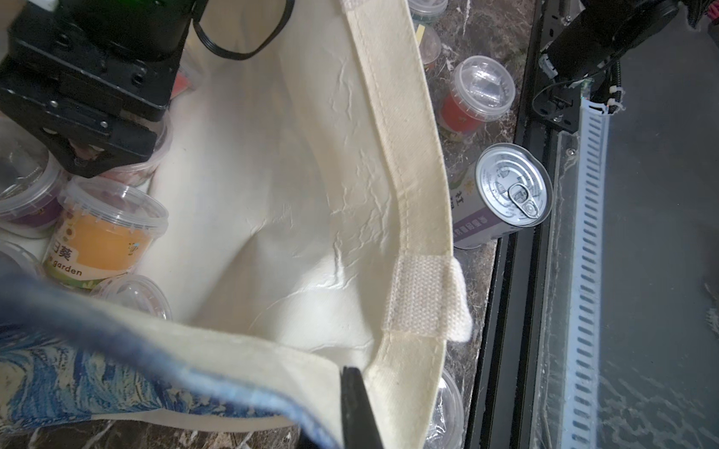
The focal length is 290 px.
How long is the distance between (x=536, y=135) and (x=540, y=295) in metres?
0.200

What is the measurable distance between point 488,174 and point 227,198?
0.243 metres

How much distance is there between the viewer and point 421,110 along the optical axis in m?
0.156

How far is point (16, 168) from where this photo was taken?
0.177 m

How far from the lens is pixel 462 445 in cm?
27.2

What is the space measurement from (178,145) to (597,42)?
48.9 cm

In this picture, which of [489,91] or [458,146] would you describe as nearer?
[489,91]

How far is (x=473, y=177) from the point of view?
25.8 centimetres

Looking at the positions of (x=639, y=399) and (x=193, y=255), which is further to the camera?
(x=639, y=399)

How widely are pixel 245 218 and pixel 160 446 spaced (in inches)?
7.24

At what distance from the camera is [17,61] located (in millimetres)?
117

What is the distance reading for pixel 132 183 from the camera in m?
0.230

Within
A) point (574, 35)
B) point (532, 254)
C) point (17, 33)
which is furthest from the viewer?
point (574, 35)

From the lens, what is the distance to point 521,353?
12.26 inches

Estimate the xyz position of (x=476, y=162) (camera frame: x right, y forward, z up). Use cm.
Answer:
(10.3, 26.2, 5.2)

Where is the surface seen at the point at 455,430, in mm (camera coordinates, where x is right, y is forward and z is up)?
(67, 213, -138)

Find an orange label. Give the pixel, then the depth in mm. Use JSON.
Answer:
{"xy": [102, 234], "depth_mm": 187}

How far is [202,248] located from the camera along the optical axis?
0.836 feet
